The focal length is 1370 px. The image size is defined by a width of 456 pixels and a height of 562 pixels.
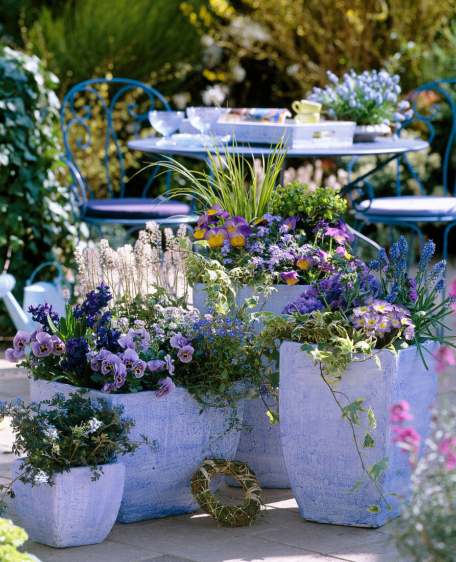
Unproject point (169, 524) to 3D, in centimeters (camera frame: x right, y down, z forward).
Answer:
(-17, 71, 399)

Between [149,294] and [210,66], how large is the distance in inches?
349

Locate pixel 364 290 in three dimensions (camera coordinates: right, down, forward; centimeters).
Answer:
(39, 3, 393)

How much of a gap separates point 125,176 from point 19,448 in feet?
30.1

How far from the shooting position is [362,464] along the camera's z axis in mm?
3698

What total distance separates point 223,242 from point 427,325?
976mm

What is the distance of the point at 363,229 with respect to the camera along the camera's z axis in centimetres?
1236

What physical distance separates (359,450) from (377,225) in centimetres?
841

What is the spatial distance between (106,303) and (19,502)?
622mm

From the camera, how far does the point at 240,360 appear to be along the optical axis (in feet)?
13.2

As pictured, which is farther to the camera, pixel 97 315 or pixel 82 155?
pixel 82 155

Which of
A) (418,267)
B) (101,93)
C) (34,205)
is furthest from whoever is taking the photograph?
(101,93)

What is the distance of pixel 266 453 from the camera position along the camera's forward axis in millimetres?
4519

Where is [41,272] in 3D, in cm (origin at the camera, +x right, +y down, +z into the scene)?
(-107, -5, 790)

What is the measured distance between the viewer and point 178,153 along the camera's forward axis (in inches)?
224

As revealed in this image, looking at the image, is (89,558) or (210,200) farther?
(210,200)

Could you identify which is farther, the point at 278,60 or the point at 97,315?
the point at 278,60

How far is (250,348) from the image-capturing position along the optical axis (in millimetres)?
4177

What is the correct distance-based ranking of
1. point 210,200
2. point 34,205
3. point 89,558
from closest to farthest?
point 89,558
point 210,200
point 34,205

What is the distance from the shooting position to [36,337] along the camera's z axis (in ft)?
12.7

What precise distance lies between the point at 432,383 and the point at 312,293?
439 mm

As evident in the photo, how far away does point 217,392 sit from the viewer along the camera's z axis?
3.99m

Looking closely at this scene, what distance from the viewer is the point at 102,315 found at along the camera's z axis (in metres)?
3.91
